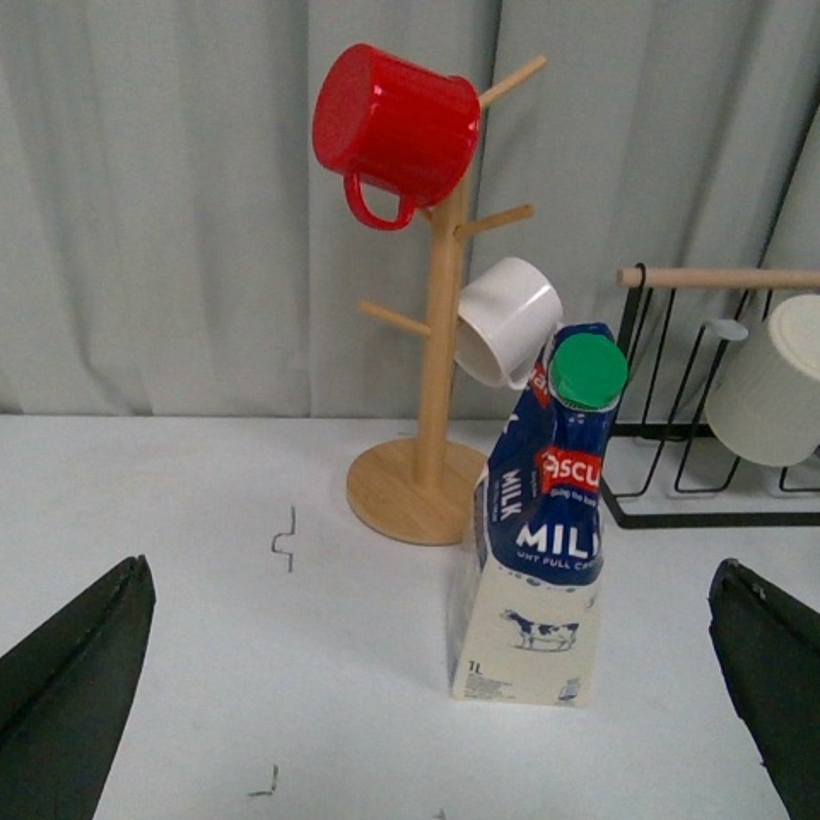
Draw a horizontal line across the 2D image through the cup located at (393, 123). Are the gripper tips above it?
No.
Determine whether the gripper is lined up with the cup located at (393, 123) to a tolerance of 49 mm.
Yes.
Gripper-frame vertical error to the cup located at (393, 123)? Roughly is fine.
Up by 3 cm.
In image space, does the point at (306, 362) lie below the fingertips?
No.
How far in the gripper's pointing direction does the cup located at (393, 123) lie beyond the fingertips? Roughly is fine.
About 29 cm.
